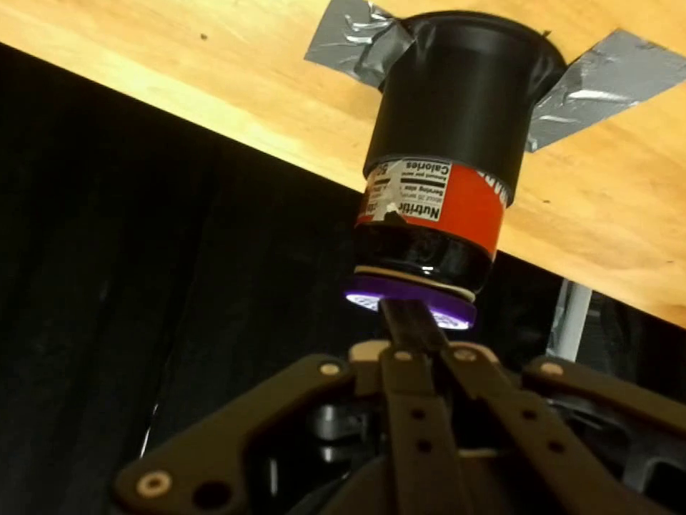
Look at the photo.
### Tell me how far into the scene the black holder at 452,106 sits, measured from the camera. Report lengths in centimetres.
about 25.5 cm

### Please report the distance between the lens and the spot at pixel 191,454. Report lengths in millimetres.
about 90 mm

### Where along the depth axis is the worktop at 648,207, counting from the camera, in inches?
about 16.6 in

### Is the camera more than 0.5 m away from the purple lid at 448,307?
no

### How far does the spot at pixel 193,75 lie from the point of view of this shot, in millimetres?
about 373 mm

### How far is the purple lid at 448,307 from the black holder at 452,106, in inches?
about 3.8 in

